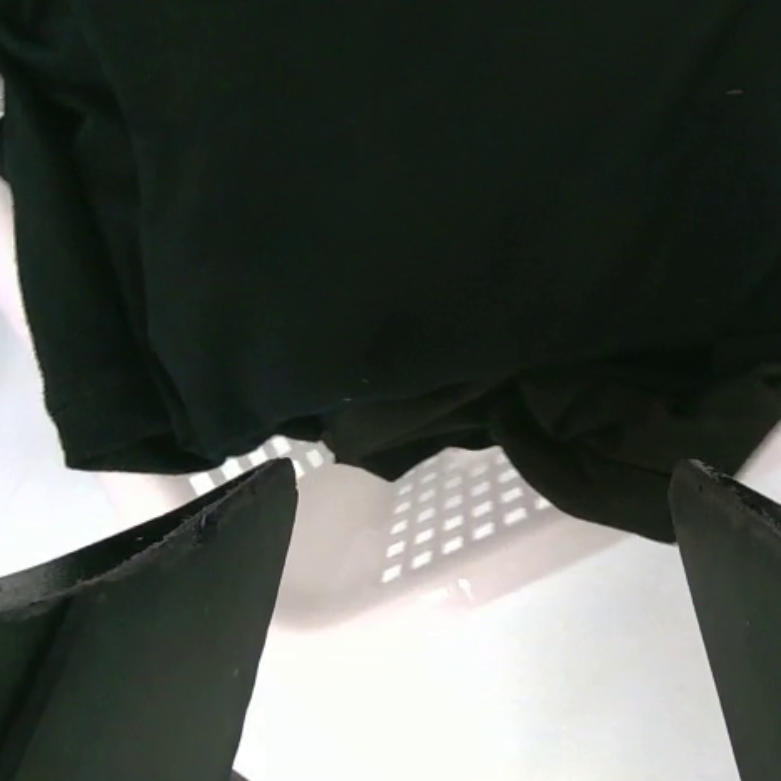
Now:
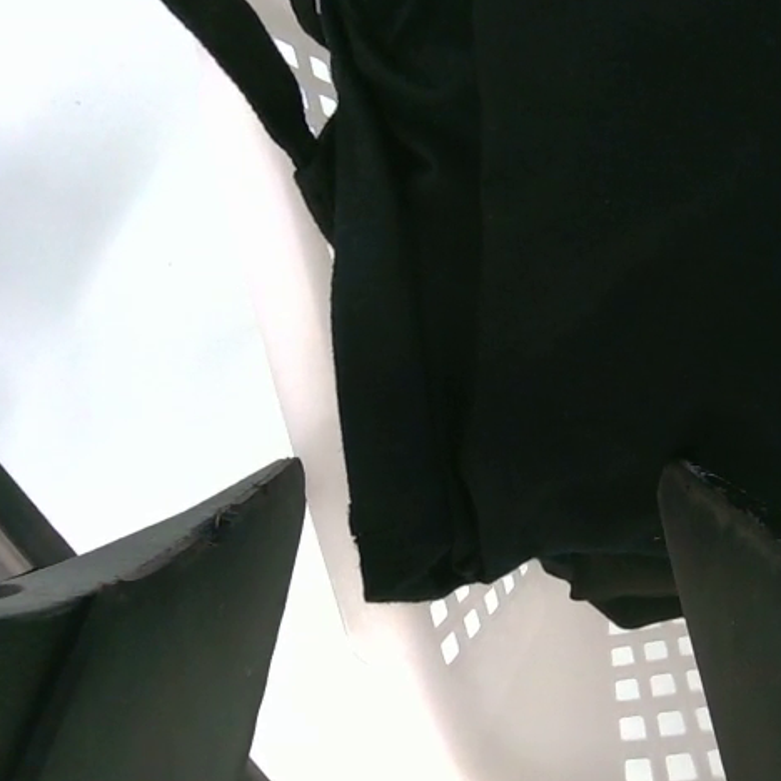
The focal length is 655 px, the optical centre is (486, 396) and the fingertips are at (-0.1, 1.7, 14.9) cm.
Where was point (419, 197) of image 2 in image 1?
[82, 143]
